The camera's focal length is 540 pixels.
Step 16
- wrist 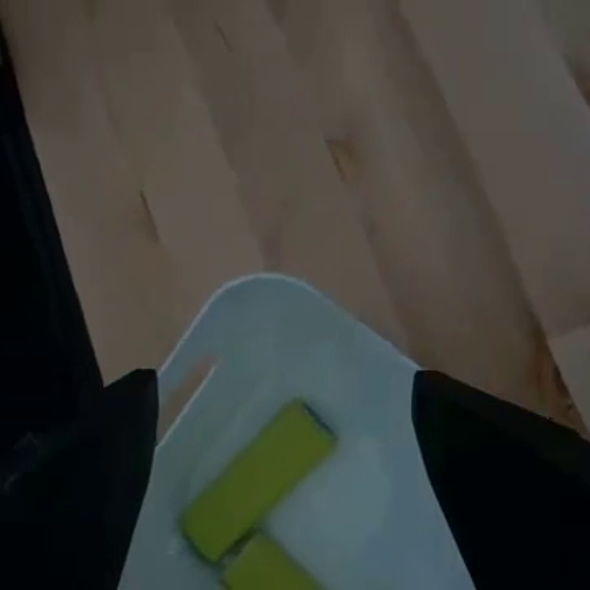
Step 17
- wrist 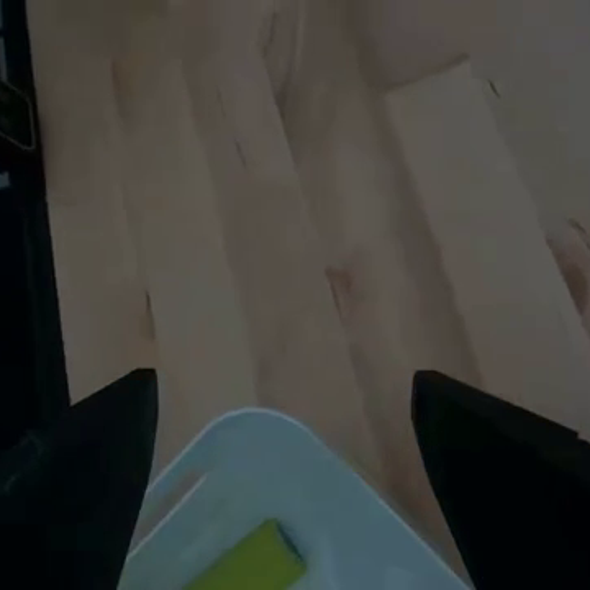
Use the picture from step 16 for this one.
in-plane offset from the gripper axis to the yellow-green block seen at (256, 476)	Left: 0.3 cm, down: 9.8 cm
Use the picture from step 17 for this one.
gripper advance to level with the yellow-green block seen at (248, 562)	7.8 cm
